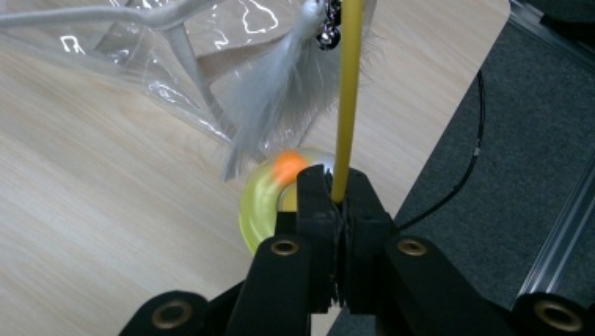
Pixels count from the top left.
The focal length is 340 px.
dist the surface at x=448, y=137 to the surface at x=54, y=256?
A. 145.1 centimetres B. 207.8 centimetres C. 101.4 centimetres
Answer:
C.
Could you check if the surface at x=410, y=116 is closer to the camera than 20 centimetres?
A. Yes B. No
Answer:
B.
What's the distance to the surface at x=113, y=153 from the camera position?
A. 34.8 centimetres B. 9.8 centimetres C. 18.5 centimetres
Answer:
A.
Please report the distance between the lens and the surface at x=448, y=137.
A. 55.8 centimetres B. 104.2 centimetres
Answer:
B.
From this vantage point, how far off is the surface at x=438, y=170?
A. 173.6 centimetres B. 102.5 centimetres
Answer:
B.
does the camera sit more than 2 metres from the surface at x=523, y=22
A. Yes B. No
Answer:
B.
